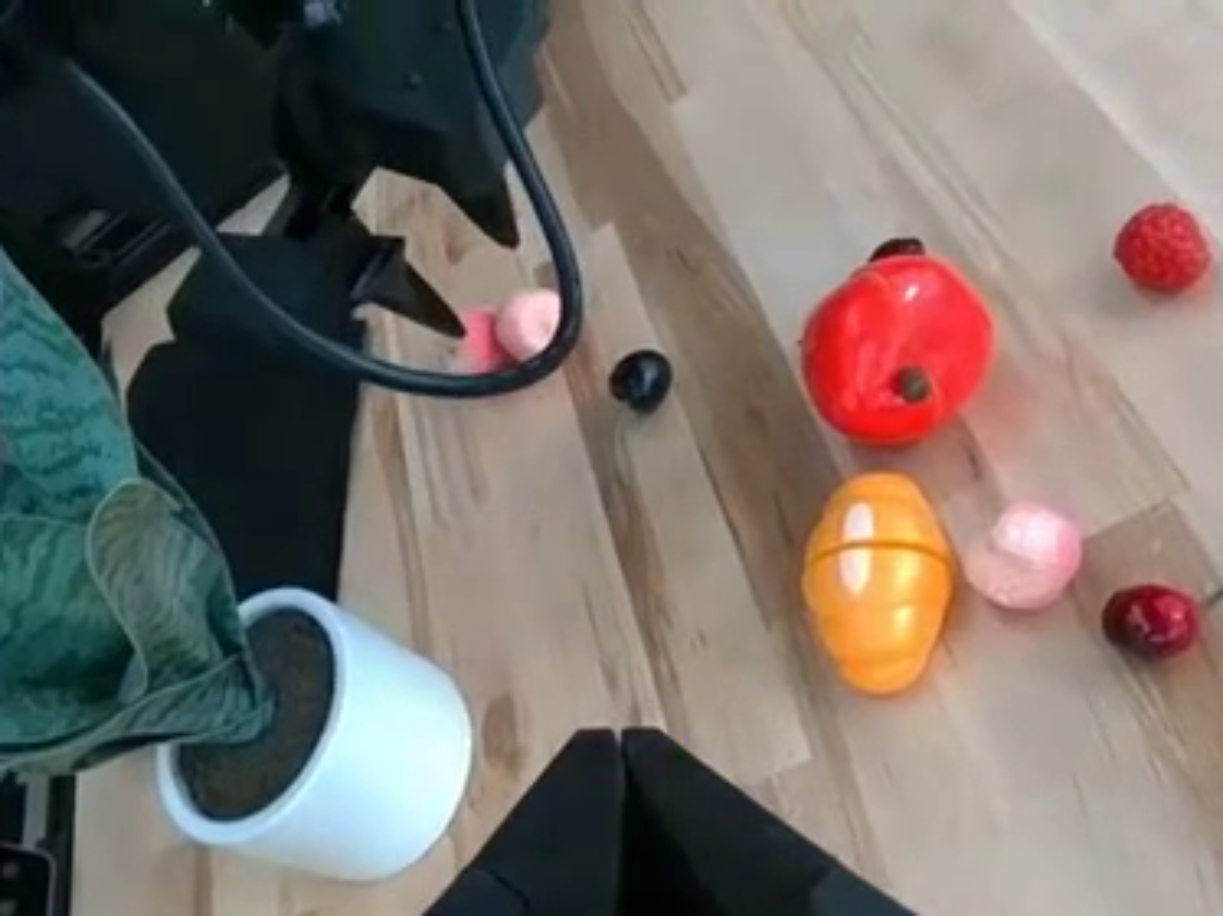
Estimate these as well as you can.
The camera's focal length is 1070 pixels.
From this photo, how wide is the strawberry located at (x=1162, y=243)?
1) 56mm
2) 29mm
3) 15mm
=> 2
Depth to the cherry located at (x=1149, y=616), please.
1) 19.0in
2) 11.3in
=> 2
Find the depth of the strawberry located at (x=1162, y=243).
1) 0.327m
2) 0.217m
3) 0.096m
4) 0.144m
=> 1
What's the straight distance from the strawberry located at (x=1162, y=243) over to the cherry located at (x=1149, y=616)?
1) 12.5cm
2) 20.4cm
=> 1
